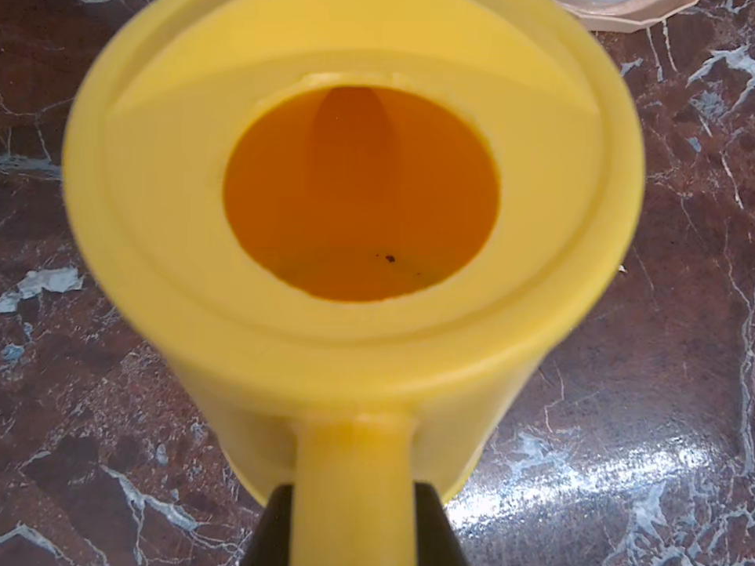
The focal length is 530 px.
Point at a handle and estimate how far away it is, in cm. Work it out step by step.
Location: (352, 563)
Edges: (290, 550), (415, 550)
Size in pixels = 415 - 290 = 125 px
True size ≈ 1.5 cm
Distance from the camera = focal length * true size / size in pixels = 530 * 1.5 / 125 = 6.4 cm
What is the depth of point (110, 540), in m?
0.258
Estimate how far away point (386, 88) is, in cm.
9.0
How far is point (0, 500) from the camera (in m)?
0.259
